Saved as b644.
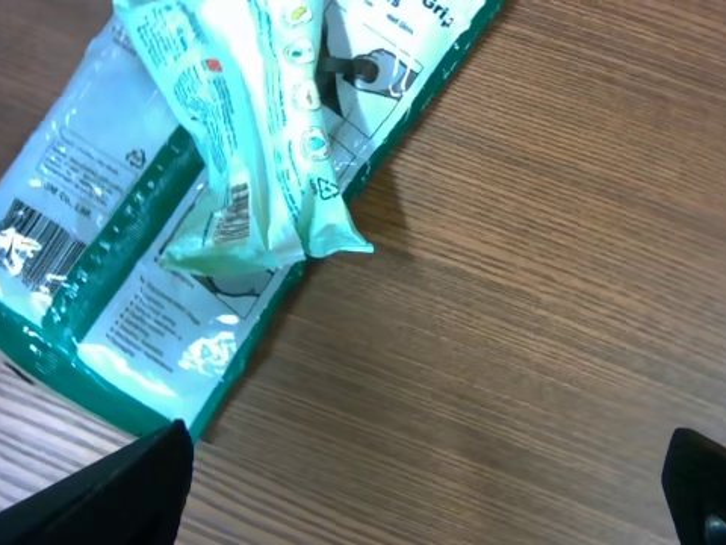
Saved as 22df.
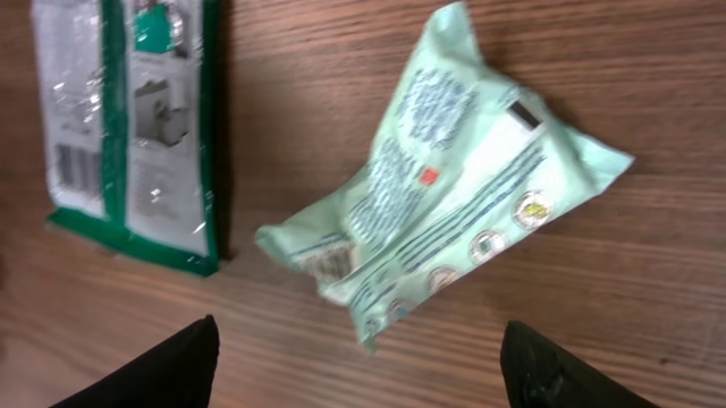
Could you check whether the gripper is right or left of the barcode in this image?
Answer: Right.
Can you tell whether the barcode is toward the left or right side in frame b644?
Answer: Left.
